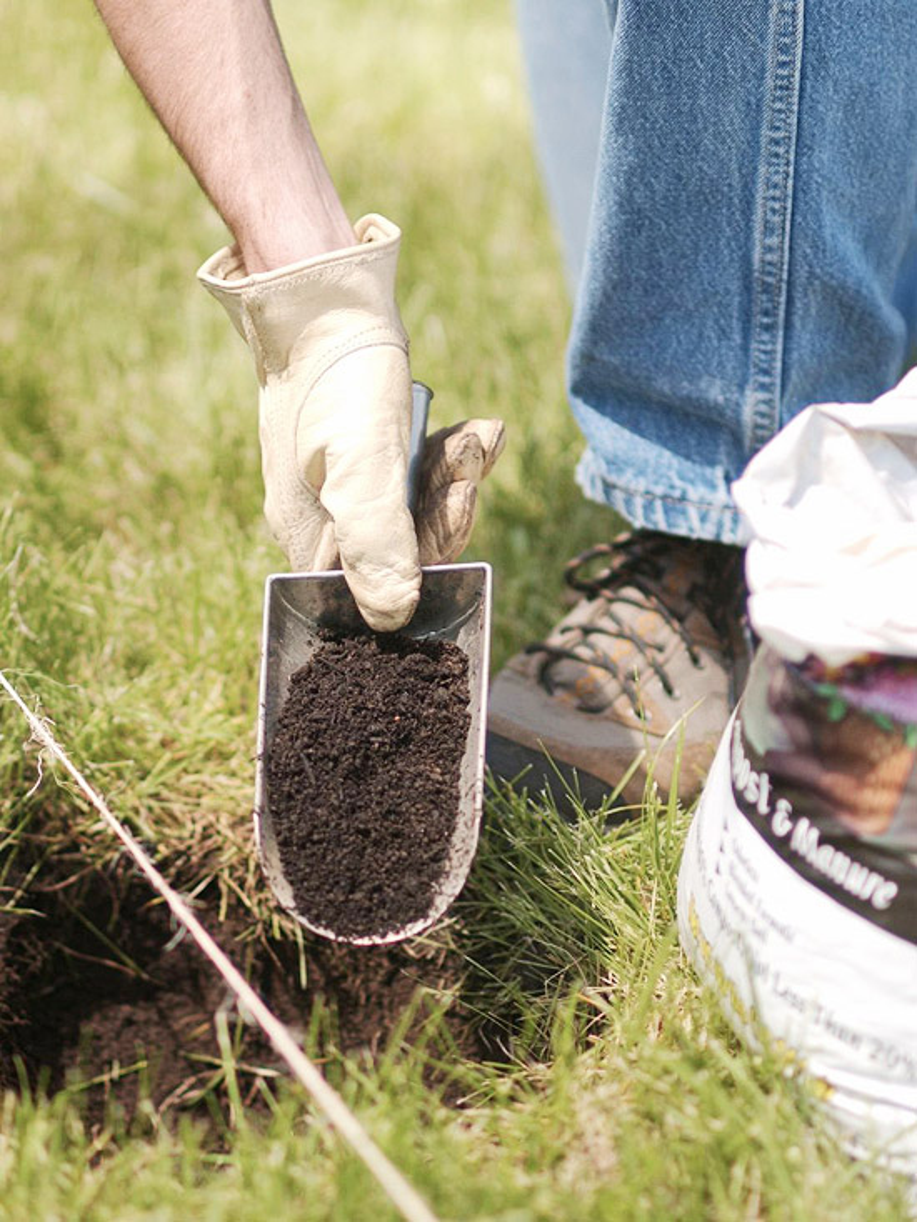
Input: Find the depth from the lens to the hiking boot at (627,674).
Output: Roughly 118 cm
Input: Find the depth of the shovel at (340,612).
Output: Roughly 110 cm
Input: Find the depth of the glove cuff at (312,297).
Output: Roughly 104 cm
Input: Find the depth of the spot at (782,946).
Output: Roughly 92 cm
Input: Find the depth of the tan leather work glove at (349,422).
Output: Roughly 104 cm
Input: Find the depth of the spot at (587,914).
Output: Roughly 105 cm
